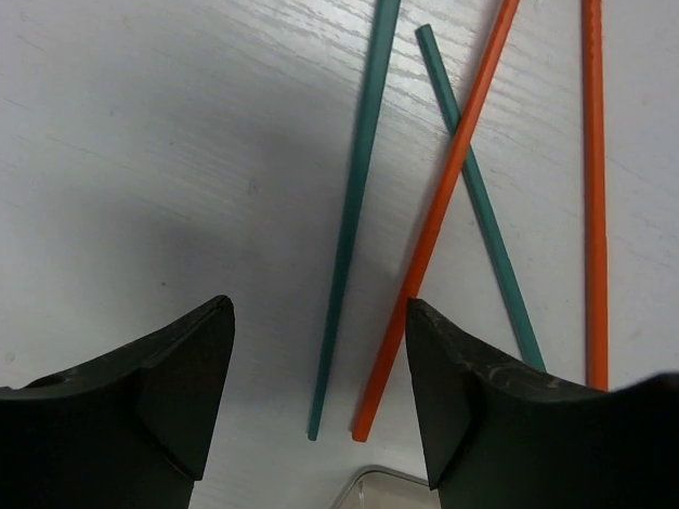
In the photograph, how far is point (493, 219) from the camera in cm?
15.4

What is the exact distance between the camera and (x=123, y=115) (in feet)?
0.451

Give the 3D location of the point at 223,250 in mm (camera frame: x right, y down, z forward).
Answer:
(-43, -1, 156)

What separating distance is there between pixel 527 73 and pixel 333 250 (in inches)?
3.45

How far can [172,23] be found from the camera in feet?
0.421

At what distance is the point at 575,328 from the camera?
0.175 metres

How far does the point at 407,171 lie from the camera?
148 millimetres

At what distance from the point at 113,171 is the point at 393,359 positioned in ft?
0.415

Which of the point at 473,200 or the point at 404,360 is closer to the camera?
the point at 473,200

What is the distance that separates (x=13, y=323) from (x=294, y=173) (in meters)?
0.127

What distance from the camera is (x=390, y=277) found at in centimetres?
16.3

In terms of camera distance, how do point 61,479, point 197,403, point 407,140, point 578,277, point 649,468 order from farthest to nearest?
1. point 578,277
2. point 407,140
3. point 197,403
4. point 61,479
5. point 649,468

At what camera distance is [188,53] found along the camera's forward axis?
0.431 ft

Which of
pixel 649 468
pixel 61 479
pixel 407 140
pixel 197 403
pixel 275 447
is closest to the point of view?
pixel 649 468

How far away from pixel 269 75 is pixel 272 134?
0.018 m

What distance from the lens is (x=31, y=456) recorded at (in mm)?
54

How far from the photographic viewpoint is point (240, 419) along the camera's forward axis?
0.608ft

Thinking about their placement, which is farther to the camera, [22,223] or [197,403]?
[22,223]

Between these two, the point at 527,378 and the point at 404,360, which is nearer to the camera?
the point at 527,378

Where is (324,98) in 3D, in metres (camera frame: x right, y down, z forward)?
(-0.005, -0.051, 0.138)

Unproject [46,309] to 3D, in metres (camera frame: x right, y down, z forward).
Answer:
(-0.114, 0.021, 0.162)

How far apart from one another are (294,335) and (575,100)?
0.131 m

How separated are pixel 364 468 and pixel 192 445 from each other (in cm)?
11.7
